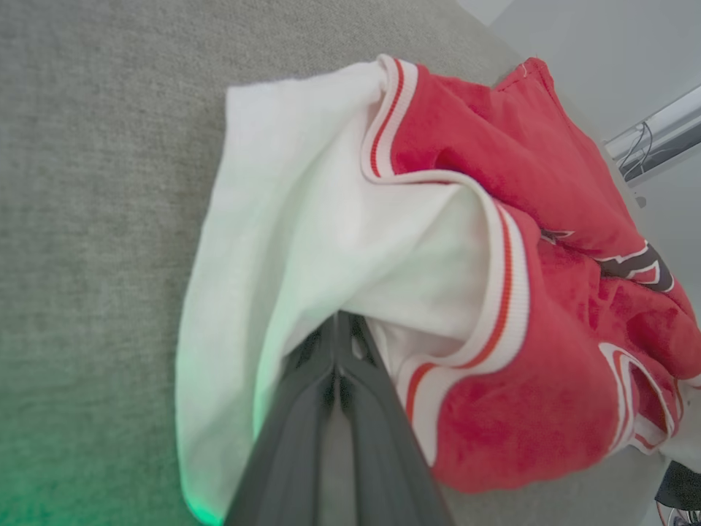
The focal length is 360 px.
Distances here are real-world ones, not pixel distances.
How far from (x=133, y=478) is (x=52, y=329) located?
0.03 metres

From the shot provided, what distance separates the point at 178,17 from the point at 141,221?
74 millimetres

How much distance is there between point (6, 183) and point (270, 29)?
10.0 cm

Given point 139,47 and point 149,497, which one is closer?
point 149,497

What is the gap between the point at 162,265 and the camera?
0.263ft

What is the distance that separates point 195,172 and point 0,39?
0.180 feet

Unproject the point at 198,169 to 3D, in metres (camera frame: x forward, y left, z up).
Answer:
(0.092, 0.040, 0.025)

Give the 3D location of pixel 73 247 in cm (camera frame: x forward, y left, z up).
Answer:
(7.2, 5.8, 0.3)

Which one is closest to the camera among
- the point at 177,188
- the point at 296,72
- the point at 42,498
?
the point at 42,498

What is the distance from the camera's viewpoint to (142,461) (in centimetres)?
6.8

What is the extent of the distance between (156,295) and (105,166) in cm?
3.3

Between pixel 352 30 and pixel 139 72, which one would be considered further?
pixel 352 30

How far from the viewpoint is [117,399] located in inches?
2.71

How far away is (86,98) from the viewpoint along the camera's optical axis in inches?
3.30

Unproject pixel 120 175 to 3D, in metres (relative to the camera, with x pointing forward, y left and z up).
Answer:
(0.082, 0.054, 0.020)

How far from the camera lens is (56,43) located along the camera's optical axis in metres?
0.09

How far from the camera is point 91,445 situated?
0.07 meters

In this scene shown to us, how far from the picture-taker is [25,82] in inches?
3.06

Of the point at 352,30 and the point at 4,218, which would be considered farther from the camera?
the point at 352,30

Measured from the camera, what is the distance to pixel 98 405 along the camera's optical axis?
6.7 cm

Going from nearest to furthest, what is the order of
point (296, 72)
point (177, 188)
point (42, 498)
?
point (42, 498) < point (177, 188) < point (296, 72)

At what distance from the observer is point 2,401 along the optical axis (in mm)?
60

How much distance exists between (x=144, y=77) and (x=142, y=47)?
1.1cm
